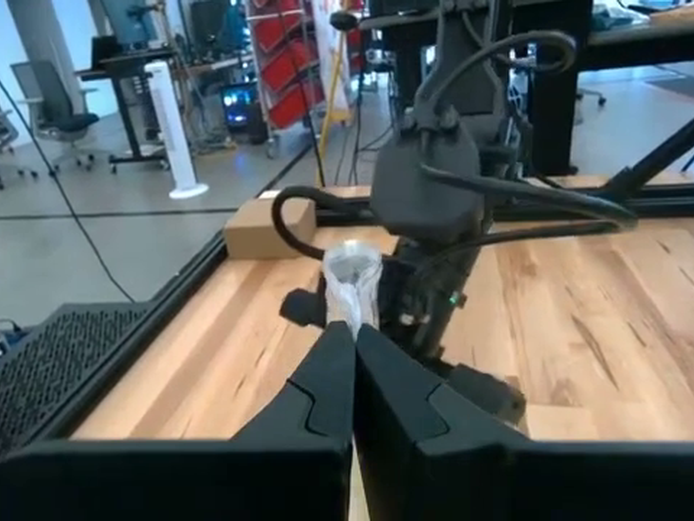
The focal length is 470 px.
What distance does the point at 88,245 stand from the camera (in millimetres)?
2773

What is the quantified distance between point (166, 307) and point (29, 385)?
0.347m

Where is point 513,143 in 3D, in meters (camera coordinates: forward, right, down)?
(0.326, 0.112, -0.079)

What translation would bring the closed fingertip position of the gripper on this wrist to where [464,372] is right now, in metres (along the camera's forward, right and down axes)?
(0.170, 0.067, 0.046)

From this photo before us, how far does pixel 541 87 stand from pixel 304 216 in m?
0.612

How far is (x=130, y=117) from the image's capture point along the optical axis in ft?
13.355

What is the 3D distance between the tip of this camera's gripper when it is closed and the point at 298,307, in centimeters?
26.4

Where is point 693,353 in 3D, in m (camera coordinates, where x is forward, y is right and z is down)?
(0.401, 0.282, 0.076)

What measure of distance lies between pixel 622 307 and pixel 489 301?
0.120 meters

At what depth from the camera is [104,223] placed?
3088 millimetres

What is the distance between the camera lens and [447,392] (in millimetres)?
72

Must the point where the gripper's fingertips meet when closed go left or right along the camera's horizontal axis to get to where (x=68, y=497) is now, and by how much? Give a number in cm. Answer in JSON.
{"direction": "left", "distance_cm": 2.3}

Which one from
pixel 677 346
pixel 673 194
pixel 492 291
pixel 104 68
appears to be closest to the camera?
pixel 677 346

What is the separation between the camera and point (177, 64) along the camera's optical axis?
3.980 meters

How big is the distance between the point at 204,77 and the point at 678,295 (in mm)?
4493

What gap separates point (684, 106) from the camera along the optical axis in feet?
11.761

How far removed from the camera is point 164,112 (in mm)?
3204

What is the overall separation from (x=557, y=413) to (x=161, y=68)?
3389 millimetres

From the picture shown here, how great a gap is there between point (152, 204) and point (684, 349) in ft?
11.178

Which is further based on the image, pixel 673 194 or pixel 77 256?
pixel 77 256

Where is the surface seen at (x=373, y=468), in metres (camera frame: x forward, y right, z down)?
(0.082, 0.005, 0.036)

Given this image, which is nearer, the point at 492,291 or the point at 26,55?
the point at 492,291

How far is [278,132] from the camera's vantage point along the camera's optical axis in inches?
154.33

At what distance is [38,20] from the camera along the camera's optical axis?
411.1 centimetres

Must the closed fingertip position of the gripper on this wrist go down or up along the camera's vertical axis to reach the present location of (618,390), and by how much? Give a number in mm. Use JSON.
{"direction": "down", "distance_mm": 80}

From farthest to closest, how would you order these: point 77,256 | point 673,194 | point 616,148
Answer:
point 616,148
point 77,256
point 673,194

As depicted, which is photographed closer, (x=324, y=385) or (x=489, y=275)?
(x=324, y=385)
